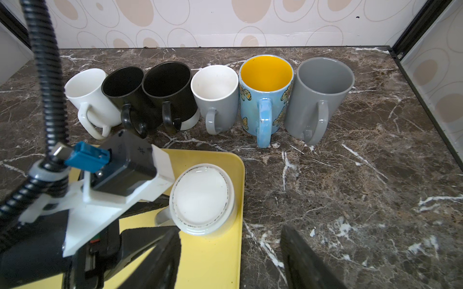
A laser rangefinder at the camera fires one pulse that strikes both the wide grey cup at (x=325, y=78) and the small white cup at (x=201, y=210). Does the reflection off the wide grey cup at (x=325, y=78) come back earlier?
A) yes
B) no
B) no
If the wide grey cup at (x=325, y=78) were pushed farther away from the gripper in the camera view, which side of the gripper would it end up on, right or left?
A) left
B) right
B) right
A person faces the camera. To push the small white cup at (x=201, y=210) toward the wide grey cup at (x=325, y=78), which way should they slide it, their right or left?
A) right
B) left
B) left
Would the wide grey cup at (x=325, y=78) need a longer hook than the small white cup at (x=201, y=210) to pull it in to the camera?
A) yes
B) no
A) yes
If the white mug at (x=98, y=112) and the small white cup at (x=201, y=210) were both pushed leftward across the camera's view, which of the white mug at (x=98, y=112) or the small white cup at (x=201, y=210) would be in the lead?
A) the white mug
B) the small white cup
A) the white mug
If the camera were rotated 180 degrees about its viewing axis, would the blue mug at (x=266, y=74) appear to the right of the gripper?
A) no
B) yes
A) no
